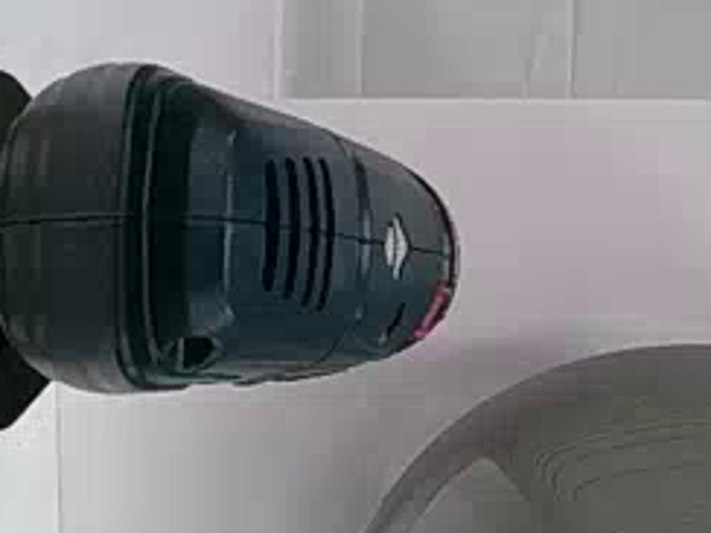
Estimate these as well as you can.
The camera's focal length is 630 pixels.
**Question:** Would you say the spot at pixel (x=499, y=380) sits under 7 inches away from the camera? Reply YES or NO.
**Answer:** NO

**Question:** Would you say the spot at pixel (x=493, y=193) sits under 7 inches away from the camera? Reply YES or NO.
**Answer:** NO

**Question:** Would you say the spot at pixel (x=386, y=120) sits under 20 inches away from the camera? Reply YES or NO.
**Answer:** YES

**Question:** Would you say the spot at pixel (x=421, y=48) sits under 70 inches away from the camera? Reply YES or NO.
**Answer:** YES

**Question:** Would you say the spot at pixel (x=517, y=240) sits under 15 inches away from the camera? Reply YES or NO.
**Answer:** YES

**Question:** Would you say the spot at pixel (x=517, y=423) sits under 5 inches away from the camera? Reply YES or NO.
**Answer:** NO

